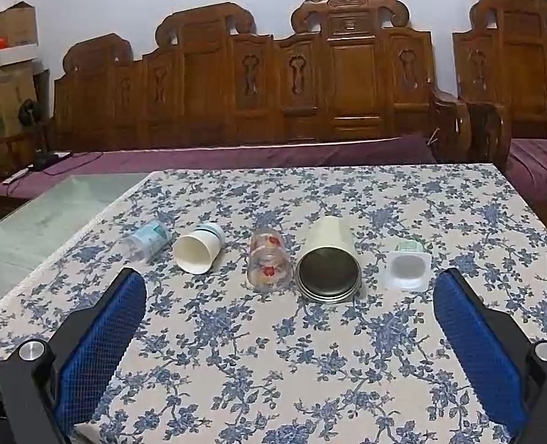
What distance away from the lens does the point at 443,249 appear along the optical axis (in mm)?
584

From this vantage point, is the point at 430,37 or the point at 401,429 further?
the point at 430,37

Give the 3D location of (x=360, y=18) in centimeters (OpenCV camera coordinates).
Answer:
(37.5, -87.2, 139.9)

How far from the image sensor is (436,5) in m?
1.31

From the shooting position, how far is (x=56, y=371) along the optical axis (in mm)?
72

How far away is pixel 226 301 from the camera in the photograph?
54.3 centimetres

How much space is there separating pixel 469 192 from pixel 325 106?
0.94m

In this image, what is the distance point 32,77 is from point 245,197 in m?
1.93

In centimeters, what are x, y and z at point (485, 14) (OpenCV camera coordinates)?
(93.1, -87.9, 124.1)

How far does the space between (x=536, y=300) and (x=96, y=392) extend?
21.44 inches

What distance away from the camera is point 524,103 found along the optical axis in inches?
51.44

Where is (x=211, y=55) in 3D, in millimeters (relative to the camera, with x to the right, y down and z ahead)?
(-302, -784, 1621)

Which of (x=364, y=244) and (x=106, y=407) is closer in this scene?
(x=106, y=407)

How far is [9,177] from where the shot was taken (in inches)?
63.70

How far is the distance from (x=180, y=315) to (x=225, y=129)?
1.32 meters

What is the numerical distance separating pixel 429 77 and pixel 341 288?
1.27m

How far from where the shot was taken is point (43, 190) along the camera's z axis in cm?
140.5

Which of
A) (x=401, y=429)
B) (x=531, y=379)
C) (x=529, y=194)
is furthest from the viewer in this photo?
(x=529, y=194)

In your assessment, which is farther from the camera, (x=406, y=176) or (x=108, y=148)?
(x=108, y=148)

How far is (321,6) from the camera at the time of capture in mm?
1418

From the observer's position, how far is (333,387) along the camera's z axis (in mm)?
385

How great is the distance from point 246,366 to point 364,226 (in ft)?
1.23

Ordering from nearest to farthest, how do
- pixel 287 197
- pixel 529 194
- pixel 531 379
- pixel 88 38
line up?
1. pixel 531 379
2. pixel 287 197
3. pixel 529 194
4. pixel 88 38
